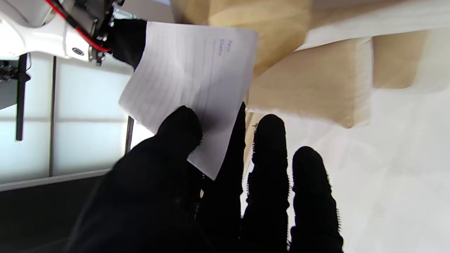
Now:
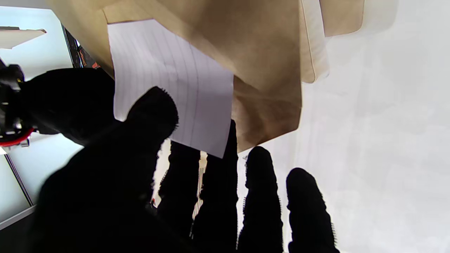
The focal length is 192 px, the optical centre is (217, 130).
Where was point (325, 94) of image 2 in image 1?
[360, 142]
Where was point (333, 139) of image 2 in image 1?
[359, 191]
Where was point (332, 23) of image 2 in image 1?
[381, 76]
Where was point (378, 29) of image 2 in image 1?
[429, 90]
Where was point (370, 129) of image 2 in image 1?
[403, 190]
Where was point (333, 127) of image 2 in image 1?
[362, 178]
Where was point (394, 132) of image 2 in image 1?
[431, 200]
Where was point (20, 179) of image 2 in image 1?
[53, 149]
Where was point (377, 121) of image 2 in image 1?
[413, 184]
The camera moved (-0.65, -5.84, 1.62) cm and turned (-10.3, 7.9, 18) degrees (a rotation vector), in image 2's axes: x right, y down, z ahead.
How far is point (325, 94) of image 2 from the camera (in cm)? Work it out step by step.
Same point in image 1: (360, 142)
Lens distortion: small
With the camera's turn undone = (360, 142) rotated by (10.3, -7.9, -18) degrees = (317, 70)
Disparity in y = 70 - 94 = -24 px
Pixels from centre = 70 - 130 = -60 px
Depth = (focal length * move down - pixels from centre * move ahead) / disparity = (192 * (-5.84) - (-60) * 1.62) / (-24) = (-1121.28 - (-97.2)) / (-24) = -1024.08 / (-24) = 42.7 cm
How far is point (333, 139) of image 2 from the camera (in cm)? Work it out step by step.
Same point in image 1: (359, 191)
Lens distortion: small
With the camera's turn undone = (359, 191) rotated by (10.3, -7.9, -18) degrees = (325, 114)
Disparity in y = 114 - 139 = -25 px
Pixels from centre = 114 - 130 = -16 px
Depth = (focal length * move down - pixels from centre * move ahead) / disparity = (192 * (-5.84) - (-16) * 1.62) / (-25) = (-1121.28 - (-25.92)) / (-25) = -1095.36 / (-25) = 43.8 cm
